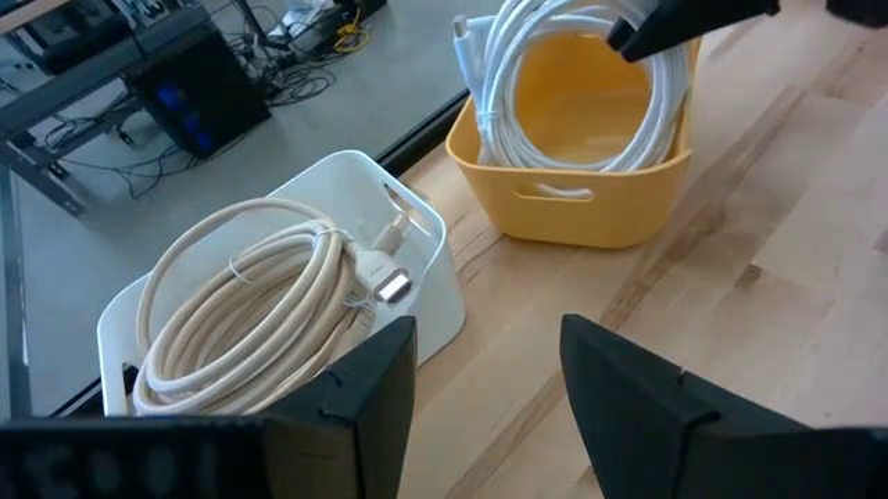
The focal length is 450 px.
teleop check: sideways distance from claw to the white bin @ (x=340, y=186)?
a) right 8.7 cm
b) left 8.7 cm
b
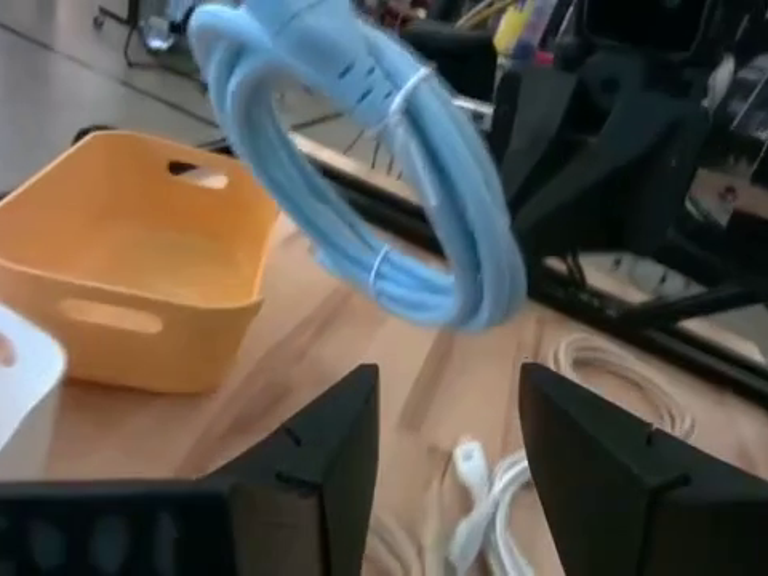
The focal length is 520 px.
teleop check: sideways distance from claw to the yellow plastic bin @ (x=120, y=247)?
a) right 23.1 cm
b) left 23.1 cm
b
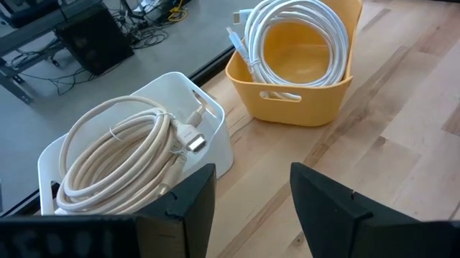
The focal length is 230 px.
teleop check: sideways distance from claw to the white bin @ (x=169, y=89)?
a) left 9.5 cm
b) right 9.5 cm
a
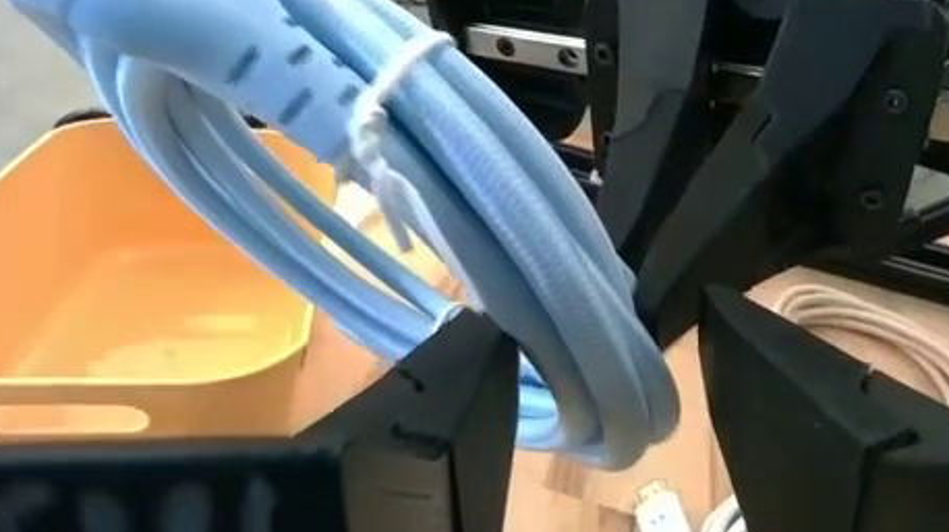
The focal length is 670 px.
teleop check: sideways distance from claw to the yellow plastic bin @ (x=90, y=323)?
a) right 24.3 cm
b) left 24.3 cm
b
